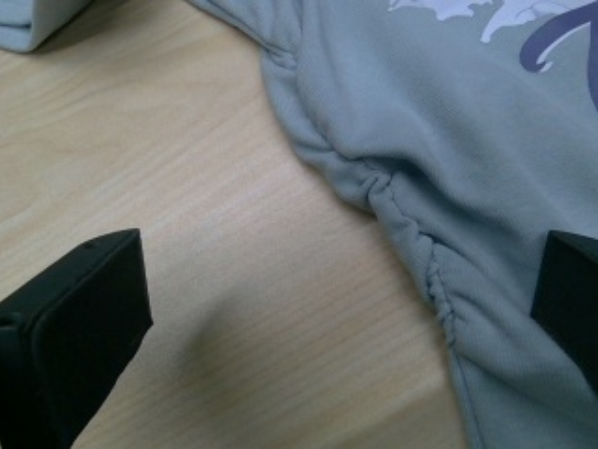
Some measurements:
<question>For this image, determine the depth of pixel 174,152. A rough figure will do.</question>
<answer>Approximately 5 inches</answer>
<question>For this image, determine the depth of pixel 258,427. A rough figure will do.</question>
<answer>Approximately 4 inches</answer>
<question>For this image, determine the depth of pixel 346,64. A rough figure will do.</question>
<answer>Approximately 4 inches</answer>
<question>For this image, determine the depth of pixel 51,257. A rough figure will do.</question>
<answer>Approximately 5 inches</answer>
